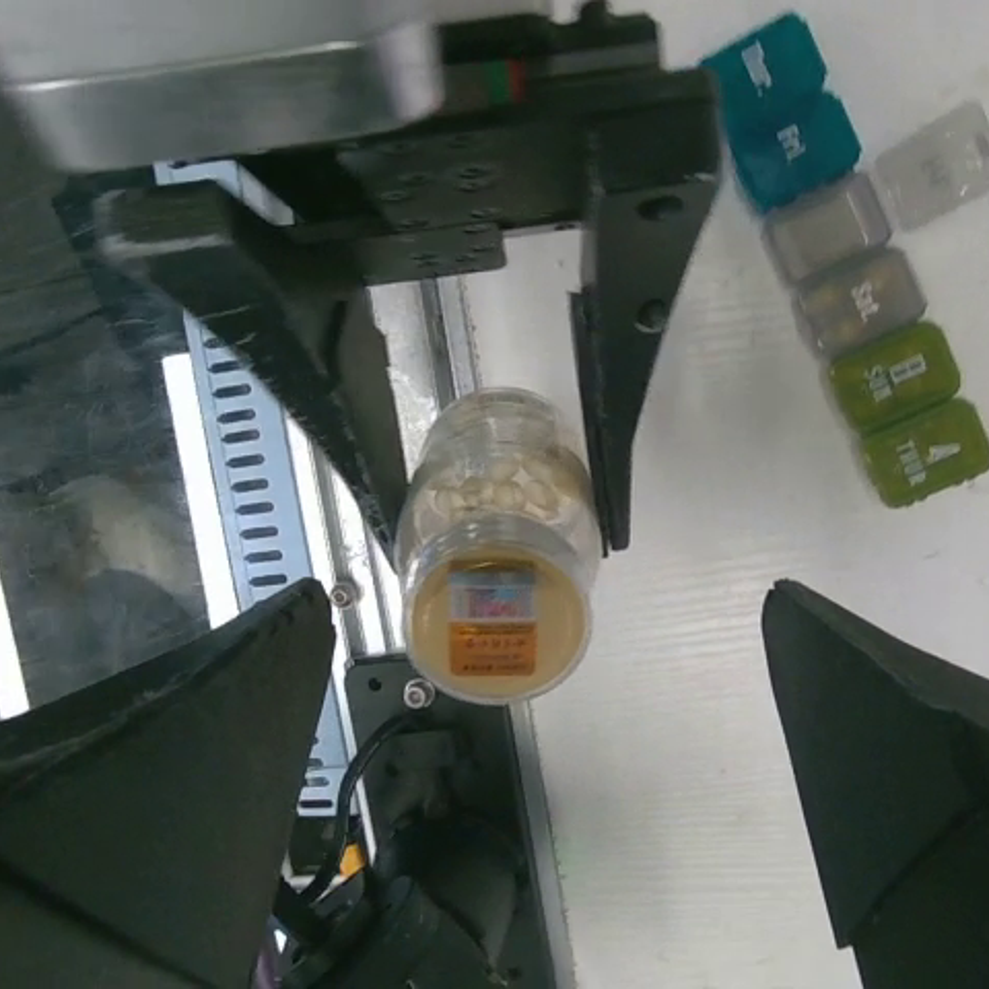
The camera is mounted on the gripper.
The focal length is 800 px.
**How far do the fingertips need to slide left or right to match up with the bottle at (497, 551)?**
Left 1.1 cm.

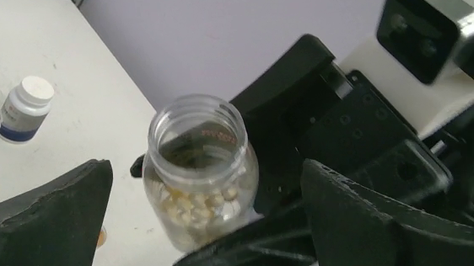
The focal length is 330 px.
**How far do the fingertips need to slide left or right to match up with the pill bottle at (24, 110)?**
Left 22.0 cm.

